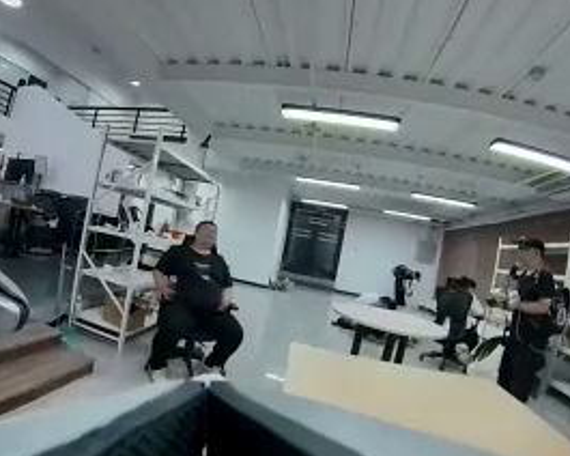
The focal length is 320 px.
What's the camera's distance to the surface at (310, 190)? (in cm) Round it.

Approximately 614 cm.

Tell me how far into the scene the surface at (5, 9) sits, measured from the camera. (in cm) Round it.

Approximately 450 cm.

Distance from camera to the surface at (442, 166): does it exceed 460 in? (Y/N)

N.

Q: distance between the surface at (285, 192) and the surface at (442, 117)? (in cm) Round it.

Approximately 301 cm.

